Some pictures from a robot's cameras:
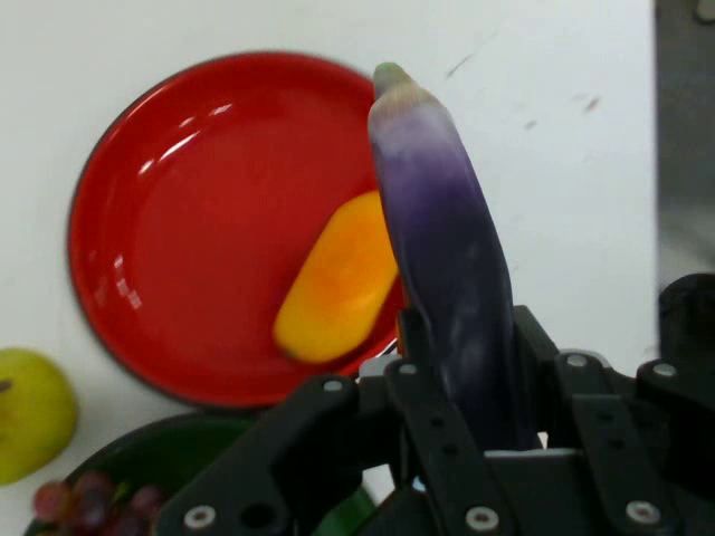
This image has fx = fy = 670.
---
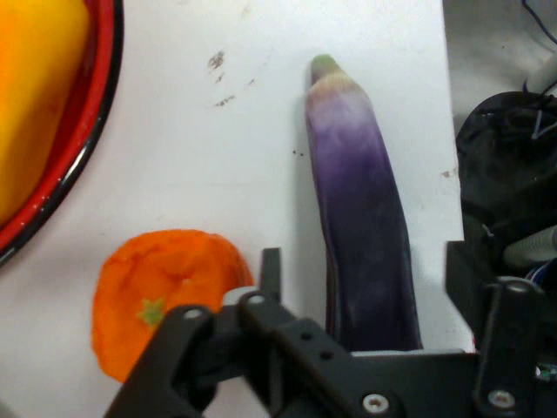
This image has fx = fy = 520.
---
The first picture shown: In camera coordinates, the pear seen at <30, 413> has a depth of 39.9 centimeters.
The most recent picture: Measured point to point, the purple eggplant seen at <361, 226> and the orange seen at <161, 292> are 8.5 centimeters apart.
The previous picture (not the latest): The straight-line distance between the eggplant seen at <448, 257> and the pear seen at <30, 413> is 32.3 centimeters.
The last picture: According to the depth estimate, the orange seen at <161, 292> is 16.0 centimeters from the camera.
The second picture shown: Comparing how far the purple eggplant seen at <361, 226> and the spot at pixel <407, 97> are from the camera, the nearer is the purple eggplant seen at <361, 226>.
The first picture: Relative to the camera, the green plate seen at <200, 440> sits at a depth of 40.1 centimeters.
